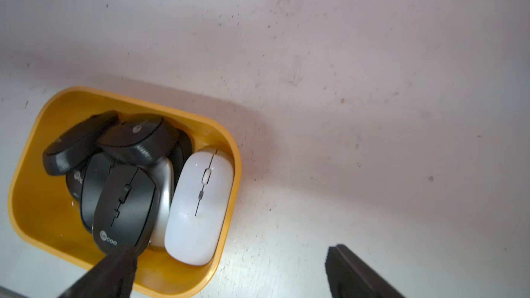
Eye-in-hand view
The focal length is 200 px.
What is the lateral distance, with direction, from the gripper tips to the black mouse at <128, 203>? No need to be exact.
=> 5 inches to the left
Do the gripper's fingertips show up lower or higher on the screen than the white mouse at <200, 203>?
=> lower
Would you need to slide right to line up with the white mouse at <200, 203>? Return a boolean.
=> false
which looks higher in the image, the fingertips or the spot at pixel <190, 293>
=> the fingertips
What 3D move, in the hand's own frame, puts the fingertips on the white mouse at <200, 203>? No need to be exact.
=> 2 inches to the left / 2 inches down / 4 inches forward
